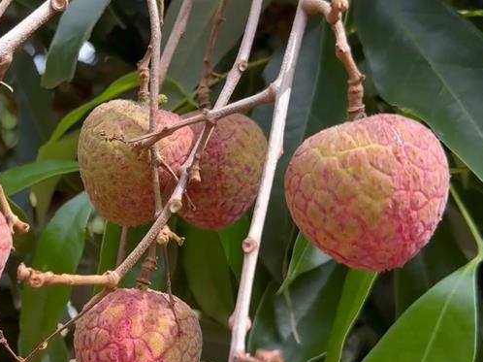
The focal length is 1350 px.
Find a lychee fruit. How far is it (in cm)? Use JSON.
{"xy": [368, 190], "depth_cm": 26.5}
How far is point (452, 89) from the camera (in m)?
0.33
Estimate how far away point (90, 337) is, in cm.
27.2
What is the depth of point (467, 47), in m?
0.34
